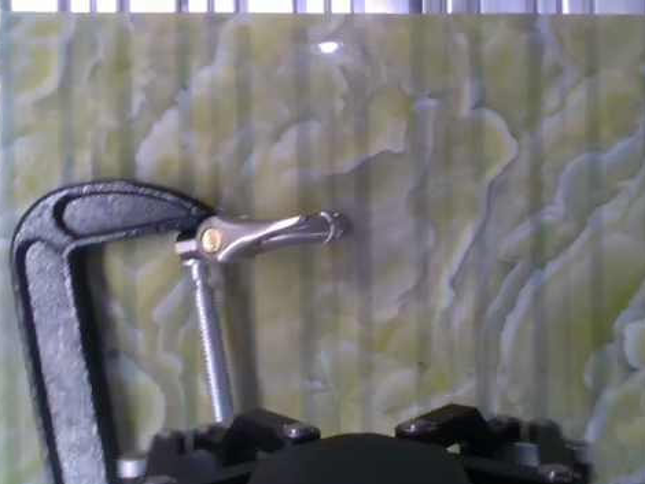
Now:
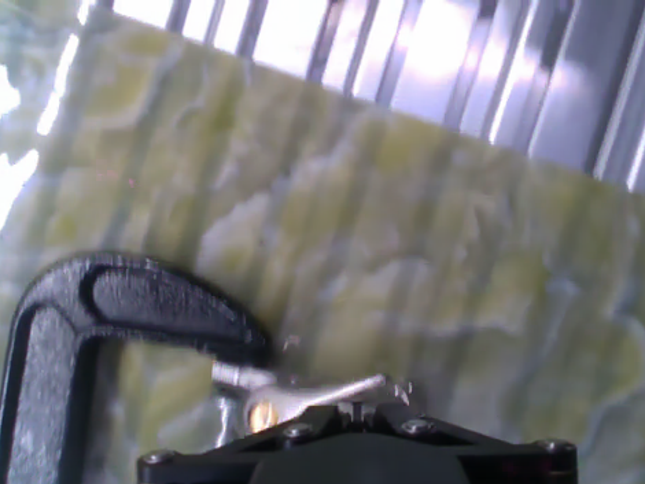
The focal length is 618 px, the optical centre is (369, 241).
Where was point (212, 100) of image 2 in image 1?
[109, 50]
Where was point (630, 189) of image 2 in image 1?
[450, 13]
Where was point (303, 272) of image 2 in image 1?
[224, 158]
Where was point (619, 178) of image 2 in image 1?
[438, 8]
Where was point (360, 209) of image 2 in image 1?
[250, 96]
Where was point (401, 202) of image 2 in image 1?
[280, 80]
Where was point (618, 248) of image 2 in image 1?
[455, 60]
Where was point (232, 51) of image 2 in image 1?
[113, 10]
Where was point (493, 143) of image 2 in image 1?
[335, 13]
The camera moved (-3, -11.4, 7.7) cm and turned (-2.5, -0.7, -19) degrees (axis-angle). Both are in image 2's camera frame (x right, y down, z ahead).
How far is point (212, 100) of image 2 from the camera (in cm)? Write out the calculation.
Match in image 1: (109, 50)
Lens distortion: small
Corrected for the turn = (109, 50) rotated by (2.5, 0.7, 19) degrees = (195, -53)
Disparity in y = -53 − 100 = -153 px
Pixels from centre = -53 − 241 = -294 px
Depth = (focal length × move down − pixels from centre × move ahead) ÷ disparity = (618 × (-11.4) − (-294) × 7.7) ÷ (-153) = (-7045.2 − (-2263.8)) ÷ (-153) = -4781.4 ÷ (-153) = 31.3 cm
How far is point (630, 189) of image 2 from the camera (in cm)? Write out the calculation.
Match in image 1: (450, 13)
Lens distortion: small
Corrected for the turn = (450, 13) rotated by (2.5, 0.7, 19) degrees = (535, 23)
Disparity in y = 23 − 189 = -166 px
Pixels from centre = 23 − 241 = -218 px
Depth = (focal length × move down − pixels from centre × move ahead) ÷ disparity = (618 × (-11.4) − (-218) × 7.7) ÷ (-166) = (-7045.2 − (-1678.6)) ÷ (-166) = -5366.6 ÷ (-166) = 32.3 cm
